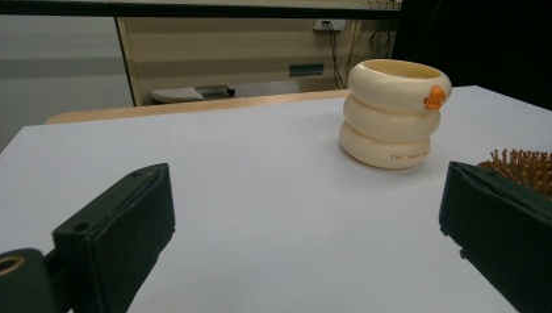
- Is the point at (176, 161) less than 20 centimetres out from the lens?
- No.
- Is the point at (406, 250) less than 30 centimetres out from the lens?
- Yes.
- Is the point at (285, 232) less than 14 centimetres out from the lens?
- No.
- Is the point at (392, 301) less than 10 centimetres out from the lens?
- No.
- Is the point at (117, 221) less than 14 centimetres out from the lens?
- Yes.
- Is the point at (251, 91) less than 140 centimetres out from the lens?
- No.
